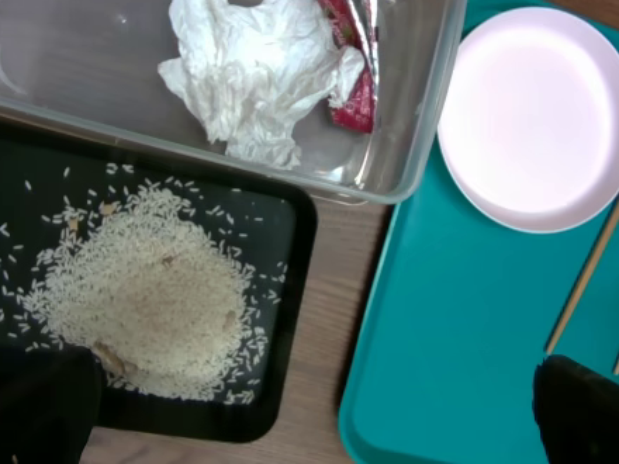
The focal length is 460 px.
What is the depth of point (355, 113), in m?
0.333
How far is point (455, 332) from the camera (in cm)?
38.8
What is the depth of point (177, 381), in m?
0.348
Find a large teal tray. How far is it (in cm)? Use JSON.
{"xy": [476, 279], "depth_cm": 39.1}
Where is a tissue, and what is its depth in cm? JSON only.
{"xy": [263, 65], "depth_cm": 32.9}
